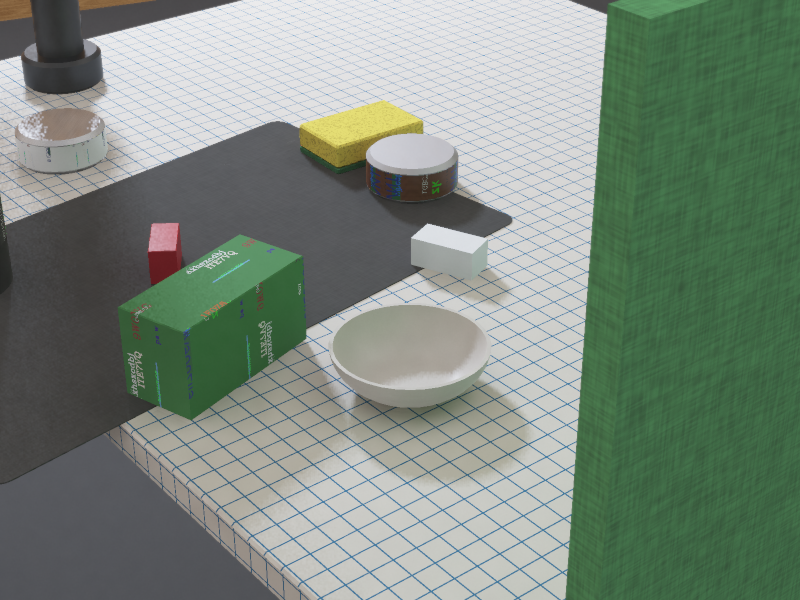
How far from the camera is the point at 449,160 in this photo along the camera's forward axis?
1.341 meters

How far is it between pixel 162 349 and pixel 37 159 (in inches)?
16.95

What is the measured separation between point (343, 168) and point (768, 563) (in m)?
0.751

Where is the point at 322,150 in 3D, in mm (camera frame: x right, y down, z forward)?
(-73, -142, 1403)

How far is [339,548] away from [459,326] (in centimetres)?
24.1

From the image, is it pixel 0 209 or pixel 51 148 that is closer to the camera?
pixel 0 209

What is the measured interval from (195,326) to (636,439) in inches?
18.82

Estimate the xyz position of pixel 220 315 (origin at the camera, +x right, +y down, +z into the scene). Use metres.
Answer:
(-0.126, 0.011, 1.042)

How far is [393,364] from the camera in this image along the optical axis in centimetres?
110.7

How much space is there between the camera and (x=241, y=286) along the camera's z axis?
1066 millimetres

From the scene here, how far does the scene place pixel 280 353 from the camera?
44.04 inches

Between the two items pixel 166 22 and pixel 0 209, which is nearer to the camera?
pixel 0 209

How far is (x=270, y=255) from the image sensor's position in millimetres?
1106

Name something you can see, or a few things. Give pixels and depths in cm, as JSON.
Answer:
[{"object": "can", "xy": [412, 168], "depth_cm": 132.6}, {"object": "sponge", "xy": [354, 134], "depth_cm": 140.4}]

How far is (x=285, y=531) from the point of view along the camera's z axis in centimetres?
94.6

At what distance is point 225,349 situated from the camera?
1.058 metres

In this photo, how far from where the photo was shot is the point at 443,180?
4.390ft
